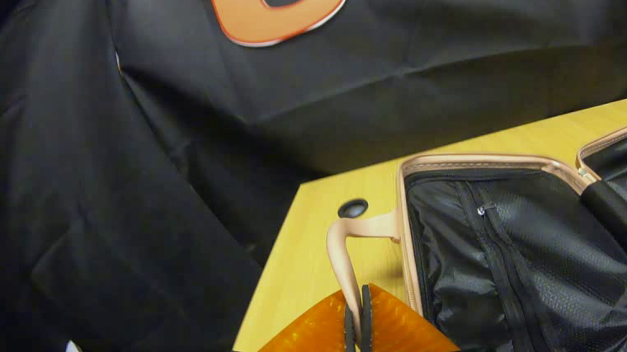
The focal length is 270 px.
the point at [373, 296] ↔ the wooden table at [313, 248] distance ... 247 mm
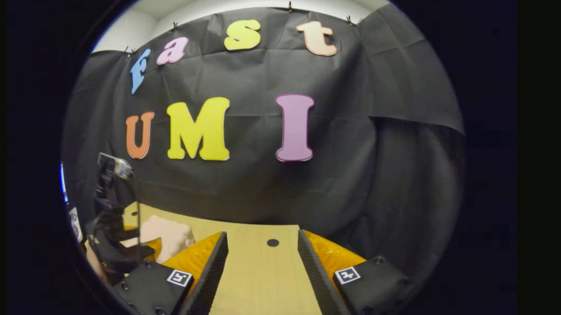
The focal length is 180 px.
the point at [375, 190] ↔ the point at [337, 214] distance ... 256 mm
